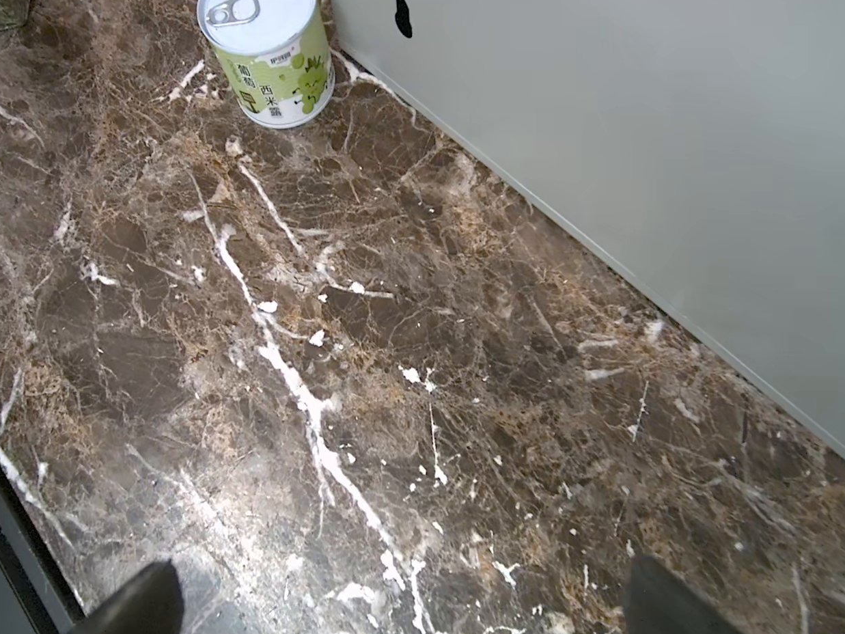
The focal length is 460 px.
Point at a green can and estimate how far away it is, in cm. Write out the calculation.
Pixel: (257, 6)
Endpoints: (221, 65), (320, 16)
Span in the image = sqrt((320 - 221)^2 + (65 - 16)^2) = 110 px
Real span: about 6.7 cm
Distance = focal length * real span / span in the image = 460 * 6.7 / 110 = 28.0 cm
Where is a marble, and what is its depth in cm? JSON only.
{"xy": [307, 376], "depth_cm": 28.2}
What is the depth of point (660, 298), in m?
0.27
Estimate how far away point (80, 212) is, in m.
0.33
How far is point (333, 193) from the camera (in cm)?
31.5
